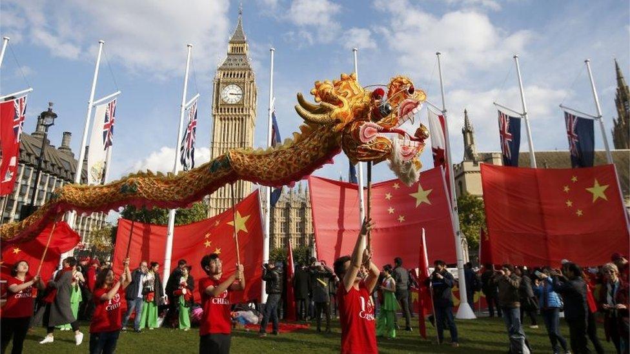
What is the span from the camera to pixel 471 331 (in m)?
10.2

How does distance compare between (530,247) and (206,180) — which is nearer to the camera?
(206,180)

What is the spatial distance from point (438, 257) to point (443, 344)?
178 inches

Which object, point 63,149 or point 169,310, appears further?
point 63,149

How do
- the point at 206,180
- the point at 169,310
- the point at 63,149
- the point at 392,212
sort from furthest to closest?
the point at 63,149 > the point at 392,212 > the point at 169,310 > the point at 206,180

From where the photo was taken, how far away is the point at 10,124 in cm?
1177

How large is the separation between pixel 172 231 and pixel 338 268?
9.79 metres

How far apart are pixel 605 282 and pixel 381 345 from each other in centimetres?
439

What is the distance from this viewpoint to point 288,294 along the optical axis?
13.6 metres

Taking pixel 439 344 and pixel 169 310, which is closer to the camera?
pixel 439 344

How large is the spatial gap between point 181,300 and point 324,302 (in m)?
3.82

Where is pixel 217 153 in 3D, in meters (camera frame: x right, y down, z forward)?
(-17.03, -4.16, 69.25)

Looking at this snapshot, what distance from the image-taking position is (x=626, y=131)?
6031cm

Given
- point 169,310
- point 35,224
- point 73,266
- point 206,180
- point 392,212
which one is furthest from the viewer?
point 392,212

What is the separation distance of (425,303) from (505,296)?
228cm

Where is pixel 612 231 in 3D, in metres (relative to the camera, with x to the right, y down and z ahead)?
(9.11, 1.68, 12.19)

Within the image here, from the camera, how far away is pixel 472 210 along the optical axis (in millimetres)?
39094

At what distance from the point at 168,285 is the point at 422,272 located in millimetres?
6805

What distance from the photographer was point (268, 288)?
31.7ft

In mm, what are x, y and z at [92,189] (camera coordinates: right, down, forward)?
(-3971, 231, 7102)

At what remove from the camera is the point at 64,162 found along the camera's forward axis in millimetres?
72250

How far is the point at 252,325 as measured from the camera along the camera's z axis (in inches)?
455

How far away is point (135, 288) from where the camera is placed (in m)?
10.1
